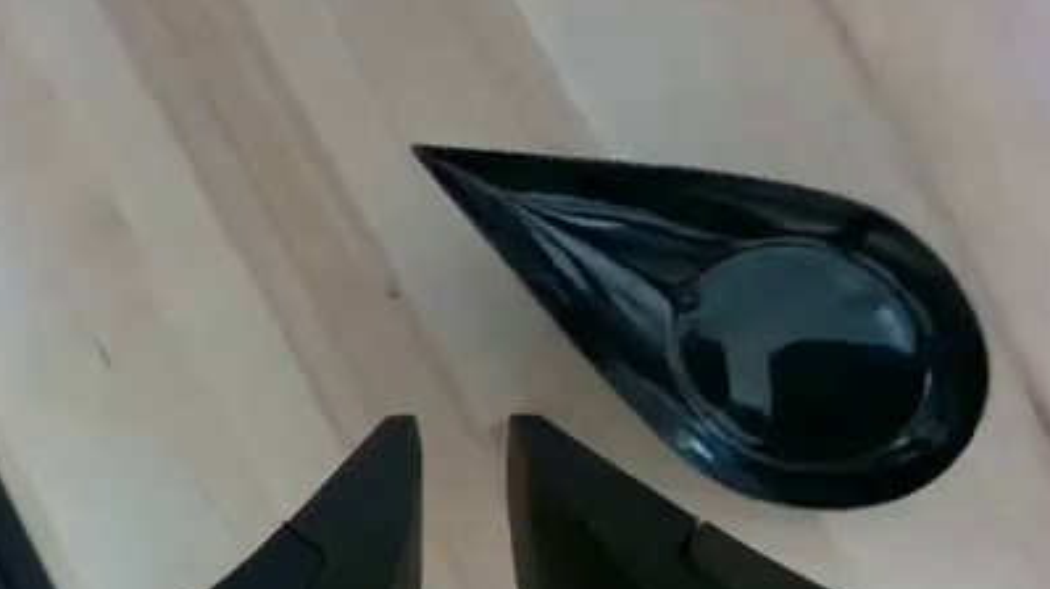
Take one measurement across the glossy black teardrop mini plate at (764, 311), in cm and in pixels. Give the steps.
Real size ≈ 4.4 cm
Edge pixels: (671, 443), (718, 173)
Size in the image = √((718 - 671)² + (443 - 173)²) = 274 px
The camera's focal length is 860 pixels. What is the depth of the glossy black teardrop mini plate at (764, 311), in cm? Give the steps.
Distance = focal length × real size / size in the image = 860 × 4.4 / 274 = 13.8 cm
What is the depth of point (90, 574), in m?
0.178
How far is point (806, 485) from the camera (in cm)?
13.8
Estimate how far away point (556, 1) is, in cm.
15.5
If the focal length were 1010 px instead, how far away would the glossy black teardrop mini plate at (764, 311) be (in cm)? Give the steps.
Distance = focal length × real size / size in the image = 1010 × 4.4 / 274 = 16.2 cm
